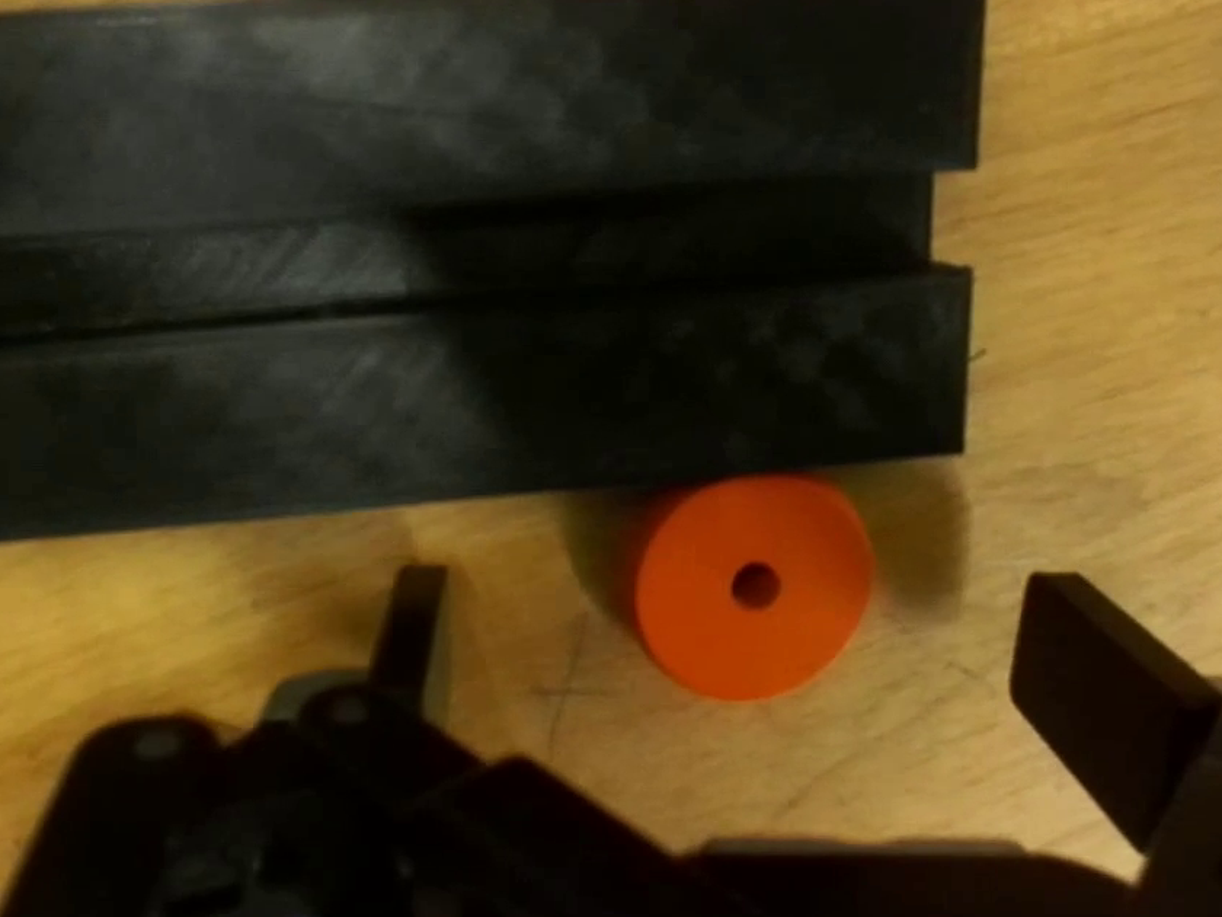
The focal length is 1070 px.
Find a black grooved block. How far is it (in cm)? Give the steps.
Position in the image: (464, 399)
Edge pixels: (373, 315), (389, 503)
Apparent span = sqrt((389 - 373)^2 + (503 - 315)^2) = 189 px
True span ≈ 2.5 cm
Distance from the camera = focal length * true span / apparent span = 1070 * 2.5 / 189 = 14.2 cm
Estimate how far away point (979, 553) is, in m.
0.167
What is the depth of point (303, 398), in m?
0.137
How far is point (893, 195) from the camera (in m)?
0.146
